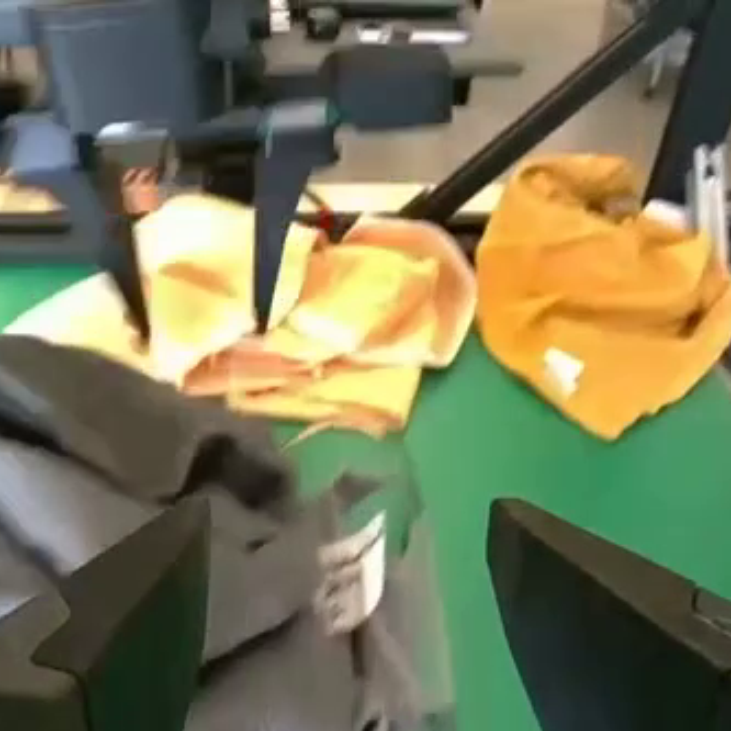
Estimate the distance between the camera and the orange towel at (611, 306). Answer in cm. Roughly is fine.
50cm.
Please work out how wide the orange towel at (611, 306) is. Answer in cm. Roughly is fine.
19cm.
